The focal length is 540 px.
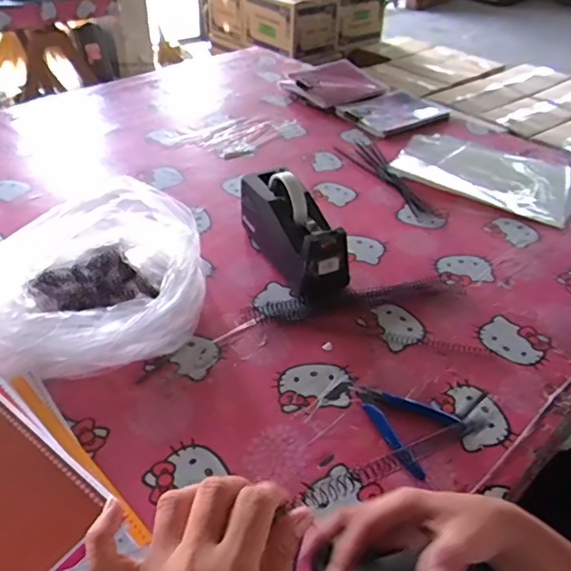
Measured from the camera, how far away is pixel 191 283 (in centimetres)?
68.6

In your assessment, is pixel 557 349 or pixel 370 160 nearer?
pixel 557 349

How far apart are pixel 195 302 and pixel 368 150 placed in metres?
0.56

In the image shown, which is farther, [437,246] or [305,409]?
[437,246]

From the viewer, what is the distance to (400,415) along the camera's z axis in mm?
580

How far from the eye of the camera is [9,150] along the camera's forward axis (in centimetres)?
104.4

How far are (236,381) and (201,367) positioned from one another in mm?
47

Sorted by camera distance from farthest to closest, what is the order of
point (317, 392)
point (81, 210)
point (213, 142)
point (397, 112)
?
1. point (397, 112)
2. point (213, 142)
3. point (81, 210)
4. point (317, 392)

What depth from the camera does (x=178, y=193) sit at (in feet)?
3.08

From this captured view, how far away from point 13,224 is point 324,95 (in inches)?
31.77

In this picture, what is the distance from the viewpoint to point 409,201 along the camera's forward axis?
93.3 centimetres

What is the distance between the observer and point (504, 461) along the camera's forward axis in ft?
1.84

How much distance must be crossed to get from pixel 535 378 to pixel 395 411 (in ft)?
0.59

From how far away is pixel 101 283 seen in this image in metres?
0.73

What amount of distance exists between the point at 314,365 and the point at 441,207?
423 millimetres

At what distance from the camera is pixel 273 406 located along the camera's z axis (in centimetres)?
59.3

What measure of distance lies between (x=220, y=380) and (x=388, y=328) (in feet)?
0.75

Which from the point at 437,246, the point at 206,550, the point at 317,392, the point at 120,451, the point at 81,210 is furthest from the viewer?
the point at 437,246

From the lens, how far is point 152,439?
559mm

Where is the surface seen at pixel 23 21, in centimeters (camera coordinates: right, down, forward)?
(-93.7, -94.5, 194.0)

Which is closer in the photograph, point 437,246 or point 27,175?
point 437,246

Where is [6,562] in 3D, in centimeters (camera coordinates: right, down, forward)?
(-22.5, 22.3, 43.6)

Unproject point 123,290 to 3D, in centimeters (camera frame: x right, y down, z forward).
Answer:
(-21.6, 0.6, 72.4)
